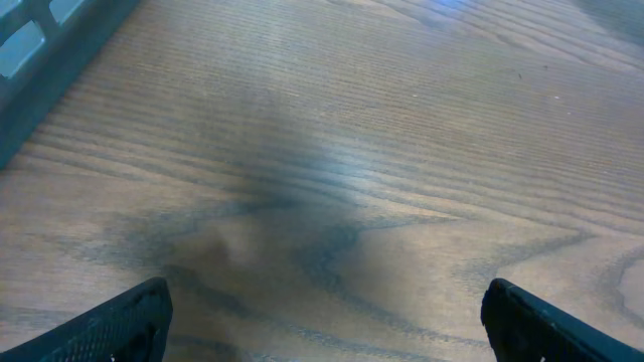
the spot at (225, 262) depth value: 18cm.
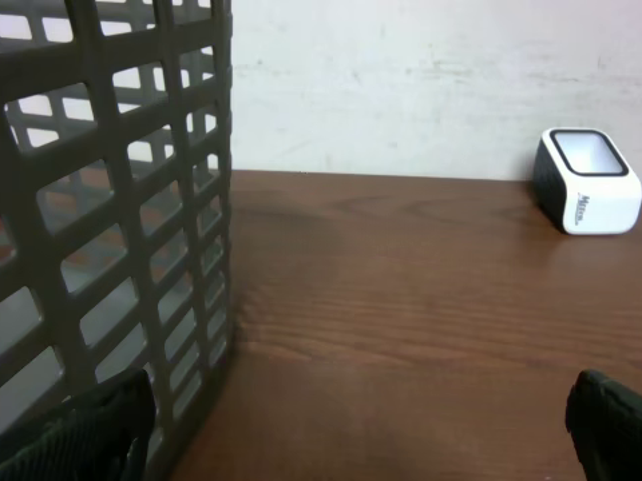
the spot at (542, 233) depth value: 47cm.
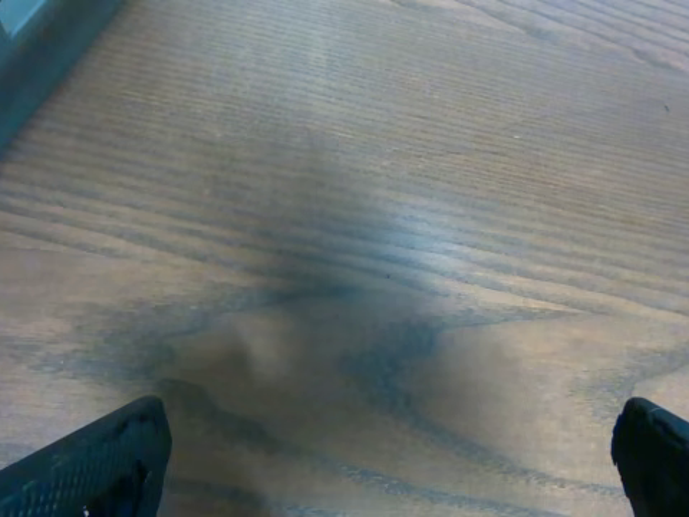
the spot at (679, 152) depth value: 26cm.
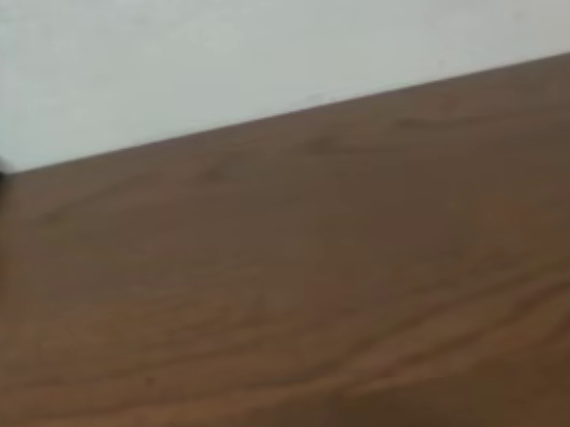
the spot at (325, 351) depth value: 34cm.
